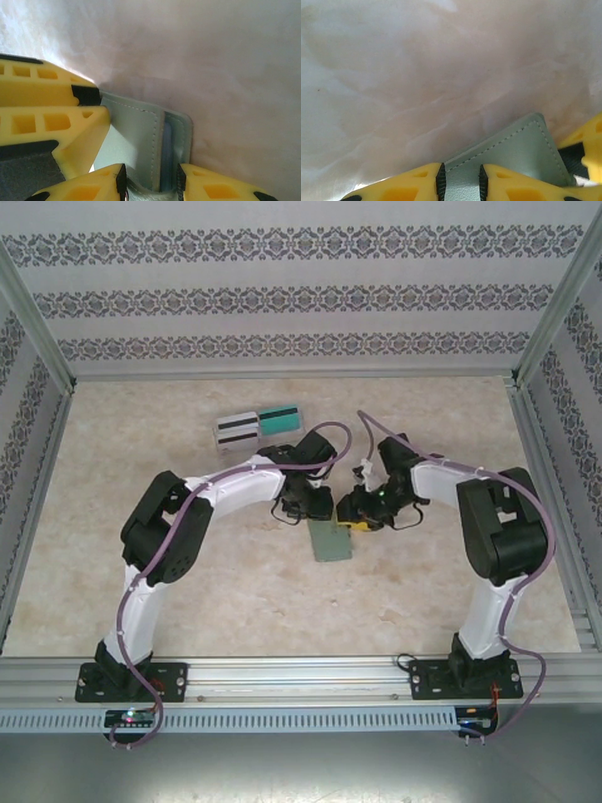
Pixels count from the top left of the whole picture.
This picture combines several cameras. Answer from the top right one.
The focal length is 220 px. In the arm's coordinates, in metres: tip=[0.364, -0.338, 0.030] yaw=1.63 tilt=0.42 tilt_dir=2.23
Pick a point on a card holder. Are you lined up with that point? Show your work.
Card holder: at (519, 150)
Spot straight below the gripper: (459, 170)
Error right in the image ≈ 0.027 m
Error up in the image ≈ 0.007 m
Image right, in the arm's axes = (cos(yaw), sin(yaw)) = (cos(1.63), sin(1.63)) = (-0.059, 0.998)
Image up, in the arm's axes = (-sin(yaw), cos(yaw)) = (-0.998, -0.059)
Move = error right * image right + error up * image up = 0.027 * (-0.059, 0.998) + 0.007 * (-0.998, -0.059) = (-0.009, 0.027) m
New position = tip + move = (0.364, -0.338) + (-0.009, 0.027) = (0.355, -0.311) m
Distance to move = sqrt((-0.009)^2 + 0.027^2) = 0.028 m
Lined up (within 0.02 m)? 0.028 >= 0.02, so no
